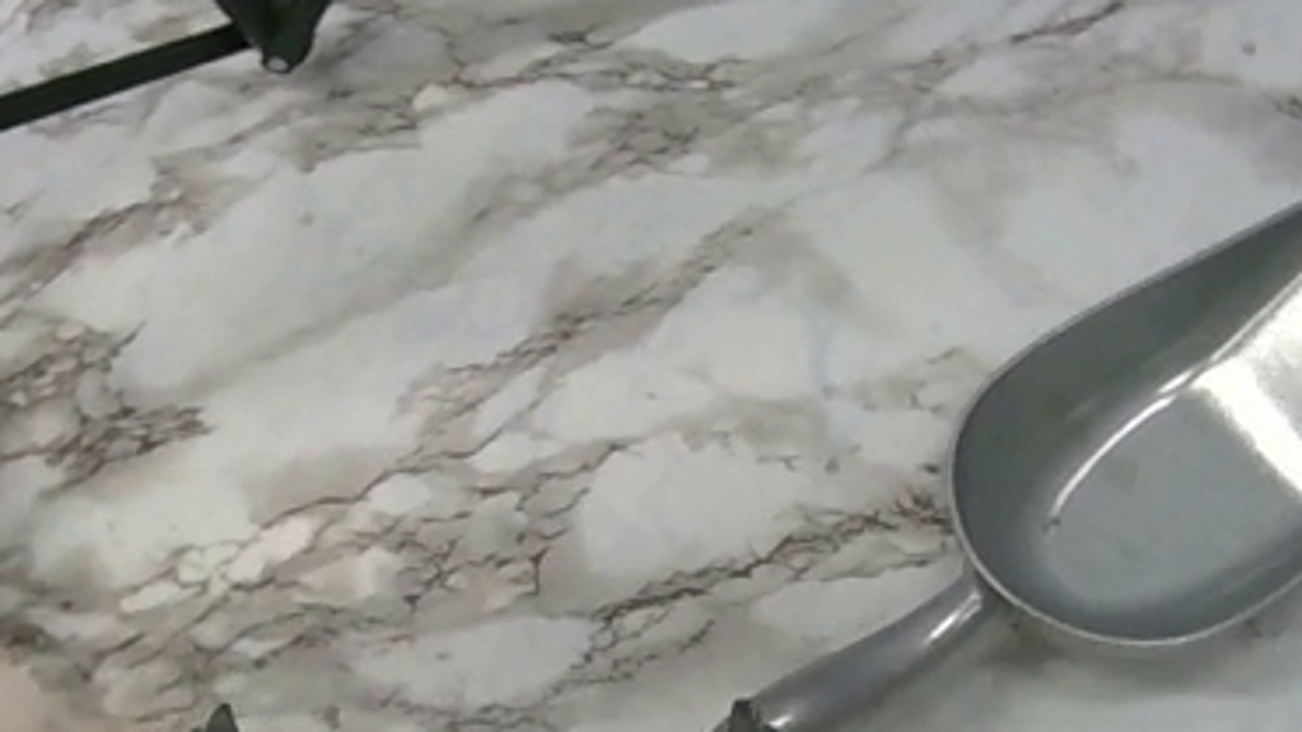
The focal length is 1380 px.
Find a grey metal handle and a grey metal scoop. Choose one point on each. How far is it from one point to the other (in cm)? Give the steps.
Grey metal handle: at (813, 705), depth ~ 31.4 cm
Grey metal scoop: at (1184, 446), depth ~ 34.3 cm
Difference in the image plane ~ 11.7 cm
Depth difference = 34.3 - 31.4 = 2.9 cm
Total distance = sqrt(difference in the image plane**2 + depth difference**2) = sqrt(11.7**2 + 2.9**2) = 12.1 cm
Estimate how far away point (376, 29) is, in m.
0.496
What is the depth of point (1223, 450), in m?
0.339
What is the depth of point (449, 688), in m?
0.405
